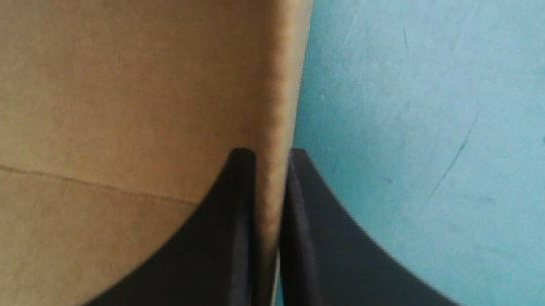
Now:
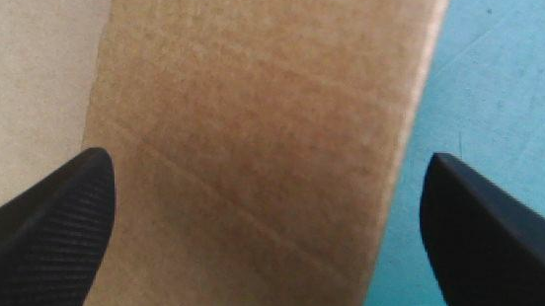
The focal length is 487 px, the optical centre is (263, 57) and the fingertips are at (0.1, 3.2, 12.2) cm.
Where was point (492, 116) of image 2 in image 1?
[428, 11]
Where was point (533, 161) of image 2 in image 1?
[469, 45]
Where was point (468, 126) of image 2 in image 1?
[410, 22]
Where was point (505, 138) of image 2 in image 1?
[442, 28]
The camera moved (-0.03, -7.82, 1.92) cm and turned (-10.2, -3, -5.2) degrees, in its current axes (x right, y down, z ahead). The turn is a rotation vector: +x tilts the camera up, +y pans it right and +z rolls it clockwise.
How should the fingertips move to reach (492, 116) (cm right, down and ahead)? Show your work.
In image 1: (428, 11)
Lens distortion: small
Corrected for the turn = (428, 11) rotated by (10.2, 3, 5.2) degrees = (470, -63)
Parallax in y = -63 − 116 = -179 px
Pixels from centre = -63 − 57 = -120 px
Depth = (focal length × move down − pixels from centre × move ahead) ÷ parallax = (487 × (-7.82) − (-120) × 1.92) ÷ (-179) = (-3808.34 − (-230.4)) ÷ (-179) = -3577.94 ÷ (-179) = 20.0 cm
Right of the camera = (x − centre x) × depth ÷ focal length = (492 − 263) × 20.0 ÷ 487 = 9.4 cm
Down from the camera = (y − centre y) × depth ÷ focal length = (116 − 57) × 20.0 ÷ 487 = 2.4 cm
From the fingertips = (right, down, depth) − fingertips = (9.4, 2.4, 20.0) − (0.1, 3.2, 12.2) = (9.3, -0.8, 7.8) cm
Between the fingers? no
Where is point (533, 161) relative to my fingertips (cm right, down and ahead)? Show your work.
In image 1: (469, 45)
Lens distortion: small
Corrected for the turn = (469, 45) rotated by (10.2, 3, 5.2) degrees = (508, -23)
Parallax in y = -23 − 161 = -184 px
Pixels from centre = -23 − 57 = -80 px
Depth = (focal length × move down − pixels from centre × move ahead) ÷ parallax = (487 × (-7.82) − (-80) × 1.92) ÷ (-184) = (-3808.34 − (-153.6)) ÷ (-184) = -3654.74 ÷ (-184) = 19.9 cm
Right of the camera = (x − centre x) × depth ÷ focal length = (533 − 263) × 19.9 ÷ 487 = 11.0 cm
Down from the camera = (y − centre y) × depth ÷ focal length = (161 − 57) × 19.9 ÷ 487 = 4.2 cm
From the fingertips = (right, down, depth) − fingertips = (11.0, 4.2, 19.9) − (0.1, 3.2, 12.2) = (10.9, 1.0, 7.7) cm
Between the fingers? no
